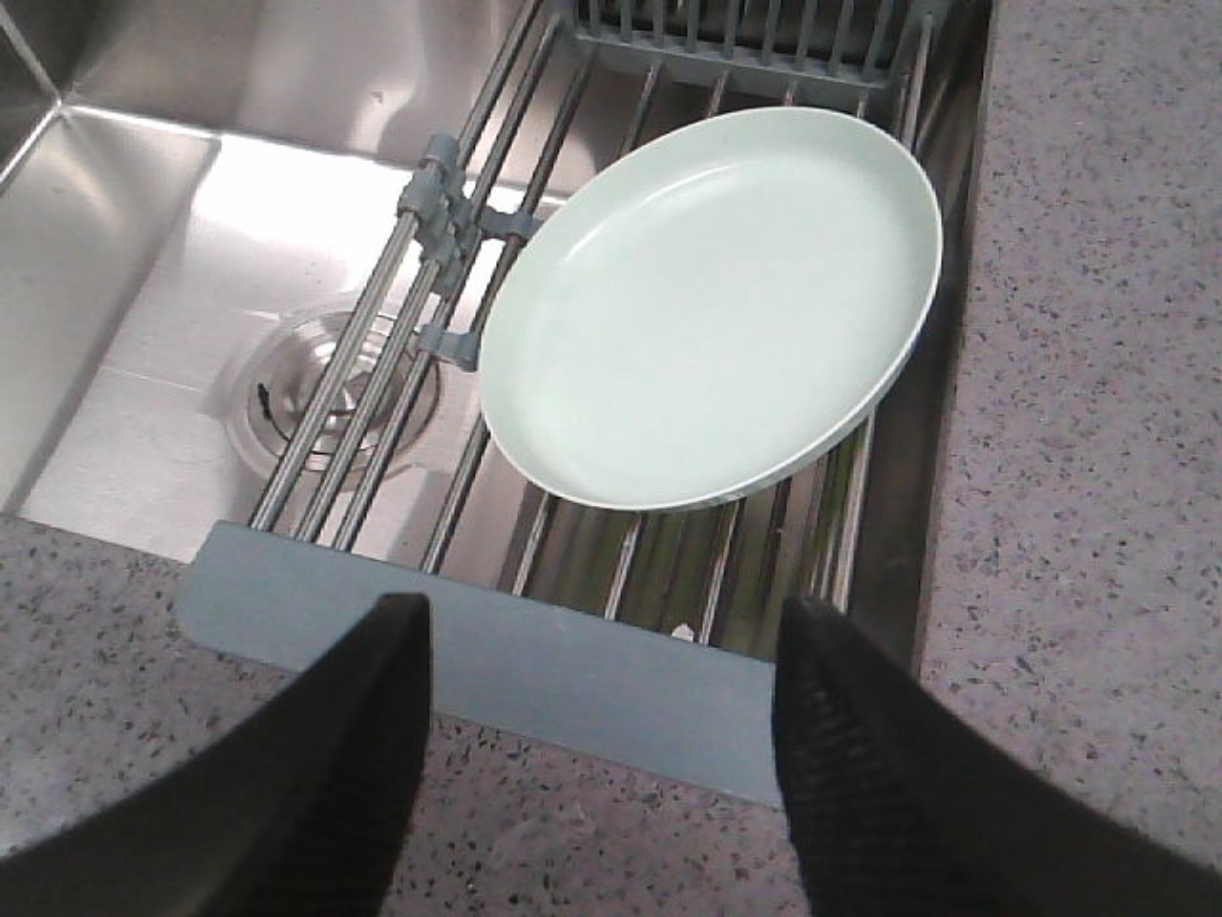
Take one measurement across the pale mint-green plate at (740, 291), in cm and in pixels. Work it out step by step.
Real size ≈ 17.2 cm
Endpoints: (512, 463), (915, 160)
Apparent size = √((915 − 512)² + (463 − 160)²) = 504 px
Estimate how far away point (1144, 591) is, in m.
0.251
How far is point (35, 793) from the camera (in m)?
0.257
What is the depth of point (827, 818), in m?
0.097
